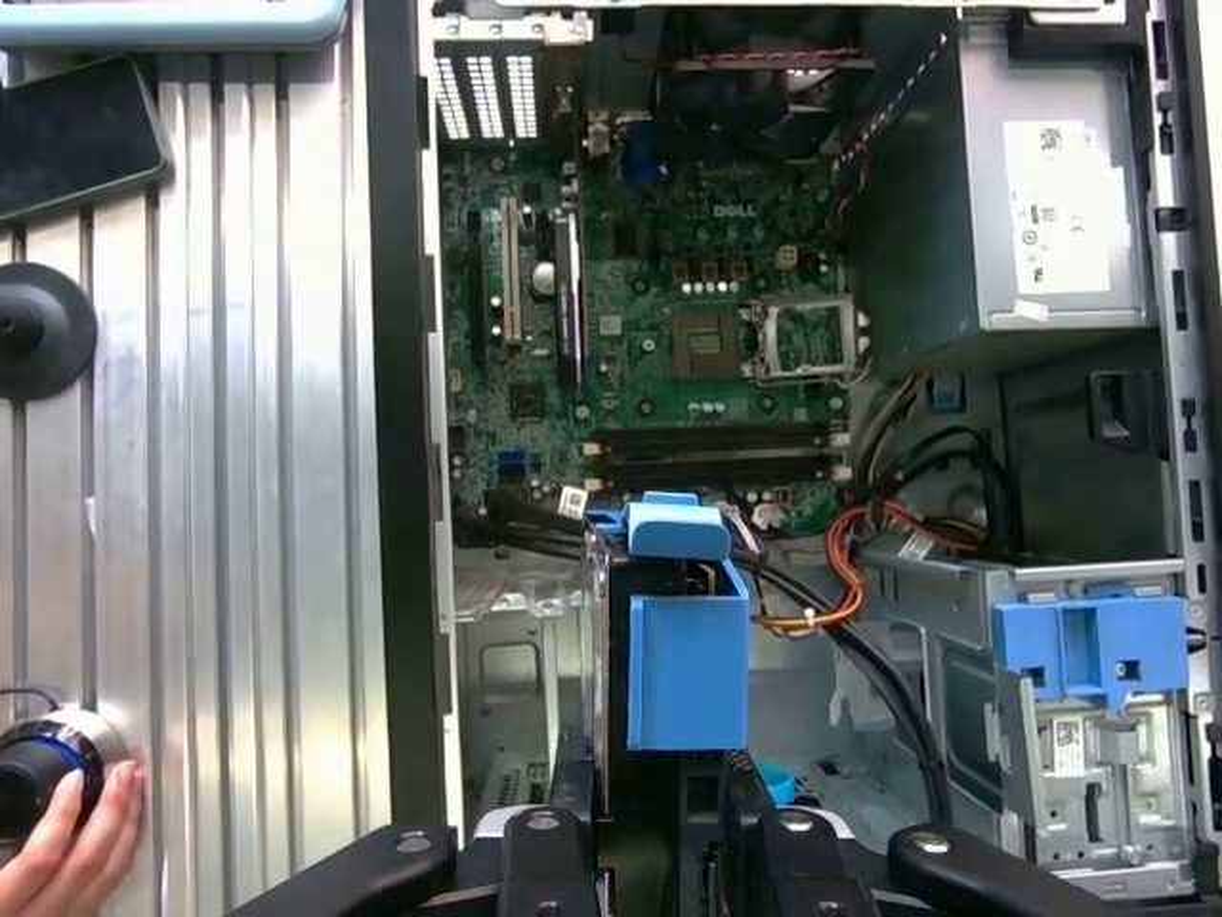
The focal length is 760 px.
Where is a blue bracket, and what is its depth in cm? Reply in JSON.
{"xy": [1100, 648], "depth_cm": 31.2}
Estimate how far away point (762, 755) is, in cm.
47.4
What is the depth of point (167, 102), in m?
0.469
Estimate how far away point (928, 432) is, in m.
0.480
